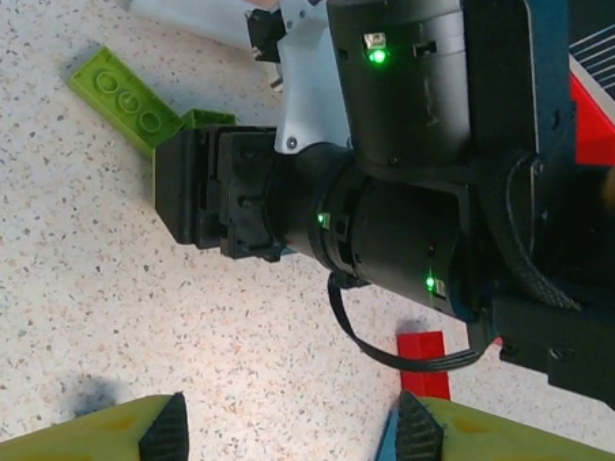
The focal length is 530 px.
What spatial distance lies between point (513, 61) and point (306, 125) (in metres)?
0.117

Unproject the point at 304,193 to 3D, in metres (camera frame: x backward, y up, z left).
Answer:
(-0.237, 0.016, 0.002)

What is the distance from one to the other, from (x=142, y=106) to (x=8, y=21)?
8.3cm

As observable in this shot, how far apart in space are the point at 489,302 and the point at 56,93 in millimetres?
252

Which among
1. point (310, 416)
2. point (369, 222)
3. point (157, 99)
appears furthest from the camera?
point (310, 416)

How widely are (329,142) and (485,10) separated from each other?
0.391 feet

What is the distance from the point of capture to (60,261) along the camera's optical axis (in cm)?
27.5

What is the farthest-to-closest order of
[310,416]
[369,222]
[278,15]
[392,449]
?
1. [392,449]
2. [310,416]
3. [278,15]
4. [369,222]

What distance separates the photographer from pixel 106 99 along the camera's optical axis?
11.85 inches

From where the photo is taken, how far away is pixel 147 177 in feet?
1.037

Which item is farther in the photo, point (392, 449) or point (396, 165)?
point (392, 449)

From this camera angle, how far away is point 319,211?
0.746 feet

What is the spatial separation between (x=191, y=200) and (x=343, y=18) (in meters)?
0.135

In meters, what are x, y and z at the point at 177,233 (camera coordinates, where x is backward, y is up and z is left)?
(-0.272, -0.001, 0.067)

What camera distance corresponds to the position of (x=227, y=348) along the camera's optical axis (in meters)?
0.328

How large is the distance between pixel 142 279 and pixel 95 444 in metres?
0.241

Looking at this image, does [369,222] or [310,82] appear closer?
[369,222]

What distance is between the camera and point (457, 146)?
166 millimetres

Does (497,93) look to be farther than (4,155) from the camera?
No

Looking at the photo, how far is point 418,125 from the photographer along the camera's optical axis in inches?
6.50

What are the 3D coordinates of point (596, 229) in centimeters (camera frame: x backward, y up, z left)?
(-16.2, 0.0, -8.7)

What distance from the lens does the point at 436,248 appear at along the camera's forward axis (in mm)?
185

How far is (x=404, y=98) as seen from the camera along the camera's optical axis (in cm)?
16.2
